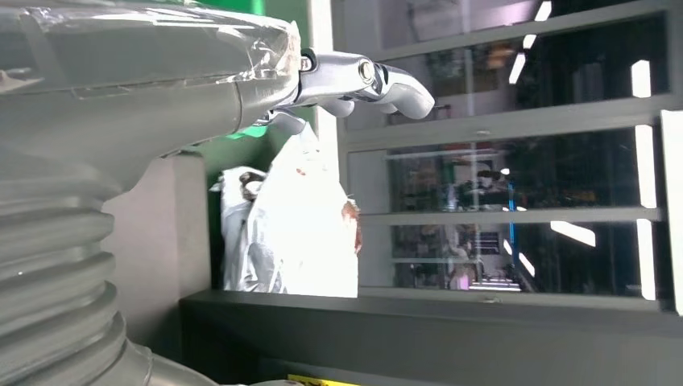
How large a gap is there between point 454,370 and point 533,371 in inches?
1.94

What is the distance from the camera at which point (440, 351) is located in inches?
9.47

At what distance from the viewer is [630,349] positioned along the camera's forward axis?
203 millimetres

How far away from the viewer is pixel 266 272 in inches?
15.31

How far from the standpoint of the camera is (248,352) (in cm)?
30.0

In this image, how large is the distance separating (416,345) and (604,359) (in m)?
0.113

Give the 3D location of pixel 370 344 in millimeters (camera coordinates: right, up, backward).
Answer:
(21, -112, -259)

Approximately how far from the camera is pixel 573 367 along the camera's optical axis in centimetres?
21.3

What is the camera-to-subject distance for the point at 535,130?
6.531 ft

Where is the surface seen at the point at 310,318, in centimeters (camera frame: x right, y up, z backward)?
(-2.6, -9.9, -27.8)

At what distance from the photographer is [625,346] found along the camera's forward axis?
0.669ft

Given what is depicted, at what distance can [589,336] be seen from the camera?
0.210m

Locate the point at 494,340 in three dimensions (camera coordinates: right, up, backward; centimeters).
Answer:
(10.0, -9.7, -22.9)

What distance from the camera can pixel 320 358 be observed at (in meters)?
0.274

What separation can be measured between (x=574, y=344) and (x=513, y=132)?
2.073 metres
